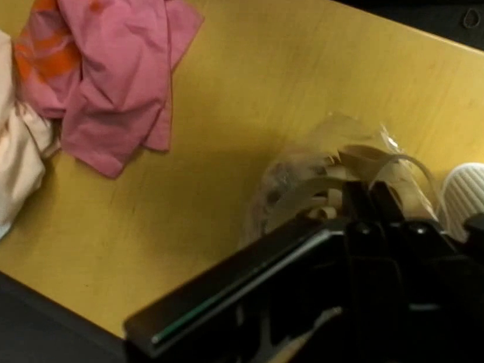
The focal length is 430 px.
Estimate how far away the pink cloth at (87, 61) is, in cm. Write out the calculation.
Physical span ≈ 17.3 cm
Edge pixels: (16, 43), (170, 84)
Span in pixels = √((170 - 16)² + (84 - 43)²) = 159 px
Distance from the camera = focal length × physical span / span in pixels = 430 × 17.3 / 159 = 46.8 cm
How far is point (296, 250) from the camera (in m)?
0.115
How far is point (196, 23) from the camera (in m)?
0.464
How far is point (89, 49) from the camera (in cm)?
42.9
